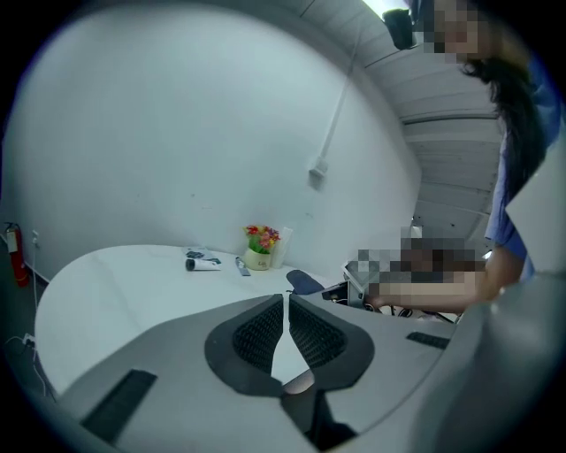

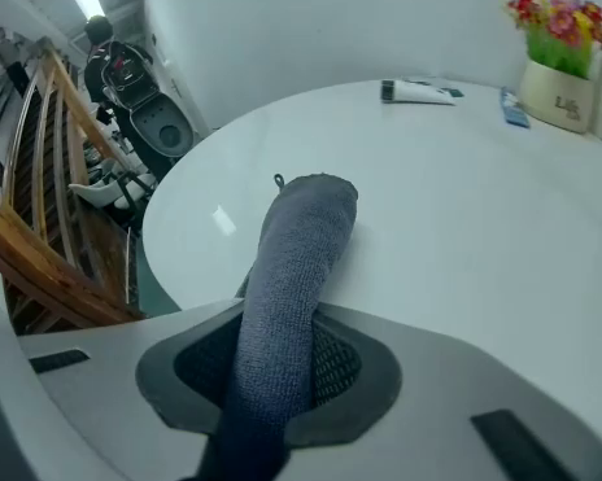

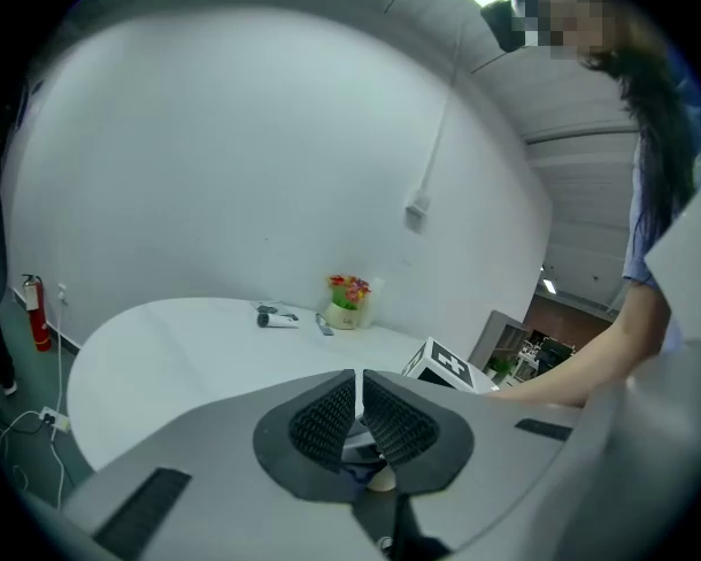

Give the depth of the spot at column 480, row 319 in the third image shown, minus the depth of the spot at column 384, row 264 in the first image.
85.0 cm
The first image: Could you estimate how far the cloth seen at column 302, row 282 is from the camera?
~33.3 cm
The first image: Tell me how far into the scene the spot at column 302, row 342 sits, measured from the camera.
~8.2 cm
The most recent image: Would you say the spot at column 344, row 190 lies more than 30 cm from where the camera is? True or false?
True
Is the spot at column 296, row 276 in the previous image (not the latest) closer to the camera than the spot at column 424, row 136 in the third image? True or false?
True
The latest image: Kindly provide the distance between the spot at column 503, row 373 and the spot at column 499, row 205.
~157.5 cm
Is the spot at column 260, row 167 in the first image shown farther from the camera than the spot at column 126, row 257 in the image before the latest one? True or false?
False
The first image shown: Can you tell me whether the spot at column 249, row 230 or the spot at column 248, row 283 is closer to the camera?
The spot at column 248, row 283
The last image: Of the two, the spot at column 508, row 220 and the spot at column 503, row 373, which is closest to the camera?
The spot at column 508, row 220
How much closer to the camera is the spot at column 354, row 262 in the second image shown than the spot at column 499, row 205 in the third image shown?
74.1 cm
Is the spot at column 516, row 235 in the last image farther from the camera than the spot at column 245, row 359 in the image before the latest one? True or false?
True
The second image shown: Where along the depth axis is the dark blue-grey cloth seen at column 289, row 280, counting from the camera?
~8.8 cm
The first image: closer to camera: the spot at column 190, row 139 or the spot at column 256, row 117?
The spot at column 190, row 139
